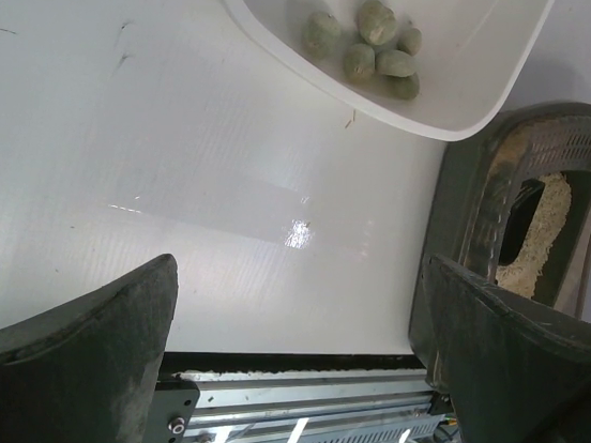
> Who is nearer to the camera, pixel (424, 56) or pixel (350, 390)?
pixel (424, 56)
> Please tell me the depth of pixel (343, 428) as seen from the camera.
0.533 meters
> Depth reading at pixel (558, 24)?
0.464 meters
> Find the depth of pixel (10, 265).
0.262 meters
